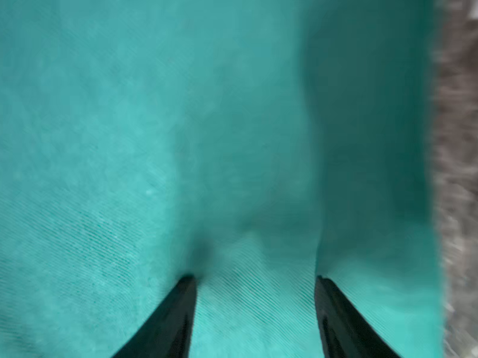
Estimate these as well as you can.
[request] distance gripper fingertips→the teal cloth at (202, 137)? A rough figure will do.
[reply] Something like 7 cm.
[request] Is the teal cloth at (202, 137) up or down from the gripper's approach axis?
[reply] Move the gripper up.
